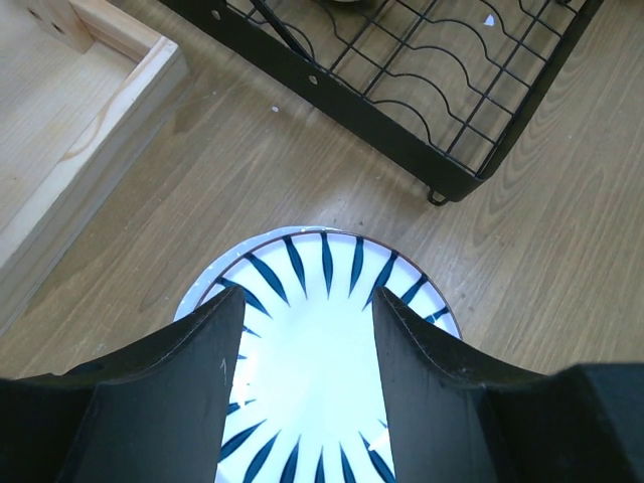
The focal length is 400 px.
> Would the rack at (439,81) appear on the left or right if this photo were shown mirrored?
left
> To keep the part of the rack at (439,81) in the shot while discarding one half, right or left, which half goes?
left
